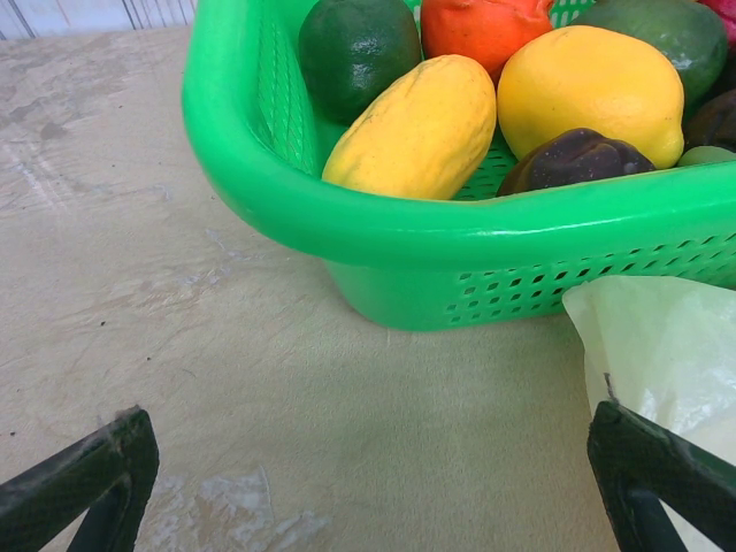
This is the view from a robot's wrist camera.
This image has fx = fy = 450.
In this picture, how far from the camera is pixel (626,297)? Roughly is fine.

0.14 m

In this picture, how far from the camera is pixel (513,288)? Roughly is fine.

0.14 m

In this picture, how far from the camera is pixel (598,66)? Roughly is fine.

0.18 m

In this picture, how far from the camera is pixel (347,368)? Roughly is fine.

0.17 m

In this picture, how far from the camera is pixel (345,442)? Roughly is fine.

0.15 m

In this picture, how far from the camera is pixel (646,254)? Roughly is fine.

0.13 m

